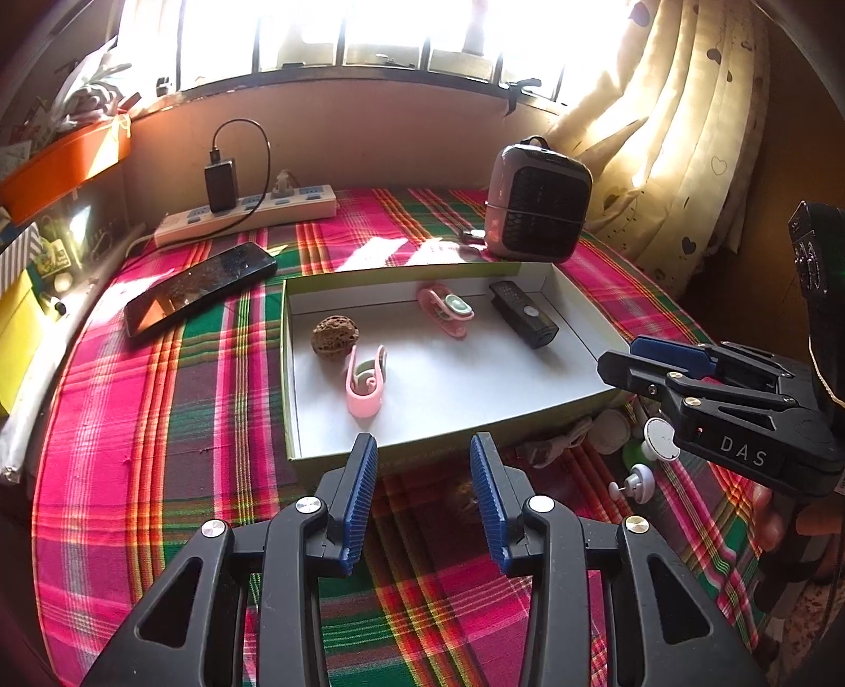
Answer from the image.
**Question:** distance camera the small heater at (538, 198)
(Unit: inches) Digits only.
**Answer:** 11.5

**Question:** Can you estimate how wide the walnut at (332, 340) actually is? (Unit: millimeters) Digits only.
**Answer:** 27

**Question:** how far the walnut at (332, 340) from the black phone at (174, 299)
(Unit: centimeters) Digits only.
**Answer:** 17.4

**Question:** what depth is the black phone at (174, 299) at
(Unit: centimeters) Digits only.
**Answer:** 22.6

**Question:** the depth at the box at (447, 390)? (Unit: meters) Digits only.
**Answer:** 0.209

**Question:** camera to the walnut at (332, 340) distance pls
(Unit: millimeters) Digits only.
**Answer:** 197

